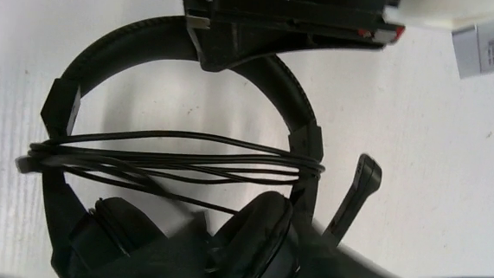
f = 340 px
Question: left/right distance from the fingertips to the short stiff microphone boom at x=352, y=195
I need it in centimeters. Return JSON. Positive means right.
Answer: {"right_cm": 5.2}

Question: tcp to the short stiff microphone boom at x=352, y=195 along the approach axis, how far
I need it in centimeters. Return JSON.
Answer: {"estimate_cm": 2.7}

